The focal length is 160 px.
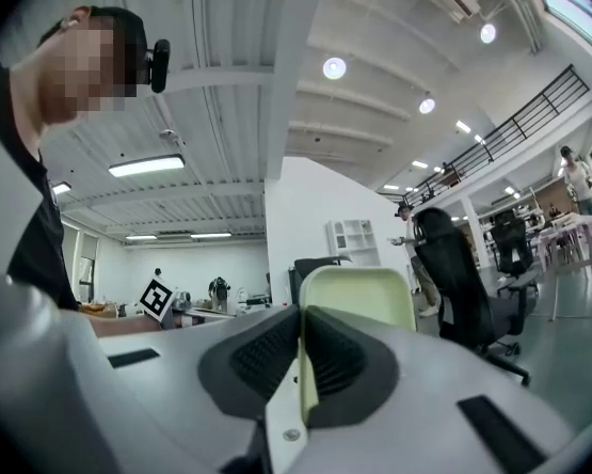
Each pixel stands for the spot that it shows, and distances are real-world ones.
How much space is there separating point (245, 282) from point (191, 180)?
331.7 centimetres

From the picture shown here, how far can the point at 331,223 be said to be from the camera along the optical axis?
3043 mm

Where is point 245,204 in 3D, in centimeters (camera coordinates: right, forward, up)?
(-115.6, 356.5, 73.7)

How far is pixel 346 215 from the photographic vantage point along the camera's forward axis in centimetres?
320.4

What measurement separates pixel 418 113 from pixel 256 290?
320.54 inches

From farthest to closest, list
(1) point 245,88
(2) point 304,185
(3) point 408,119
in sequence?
1. (3) point 408,119
2. (2) point 304,185
3. (1) point 245,88

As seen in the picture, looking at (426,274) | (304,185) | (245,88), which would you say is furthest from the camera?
(304,185)

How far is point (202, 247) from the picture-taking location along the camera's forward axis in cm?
480.2

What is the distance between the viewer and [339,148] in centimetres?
559.2

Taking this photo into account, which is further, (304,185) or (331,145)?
(331,145)

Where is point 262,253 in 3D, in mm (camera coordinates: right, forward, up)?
(-1056, 5085, -532)

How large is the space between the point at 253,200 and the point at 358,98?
14.628 feet

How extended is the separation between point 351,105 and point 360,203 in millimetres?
3466

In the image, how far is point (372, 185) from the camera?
6.85 m

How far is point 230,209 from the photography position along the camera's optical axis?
371.3 centimetres

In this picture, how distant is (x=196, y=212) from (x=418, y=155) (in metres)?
7.46

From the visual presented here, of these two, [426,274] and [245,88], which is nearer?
[245,88]

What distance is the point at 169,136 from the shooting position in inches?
45.48

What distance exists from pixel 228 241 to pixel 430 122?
25.894 ft

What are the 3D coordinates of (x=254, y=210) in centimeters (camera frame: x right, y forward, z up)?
(-105.2, 395.4, 65.1)

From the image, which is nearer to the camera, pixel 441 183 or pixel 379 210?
pixel 379 210

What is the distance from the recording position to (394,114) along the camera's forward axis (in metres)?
4.12

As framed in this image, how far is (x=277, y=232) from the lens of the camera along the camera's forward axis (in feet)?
7.40
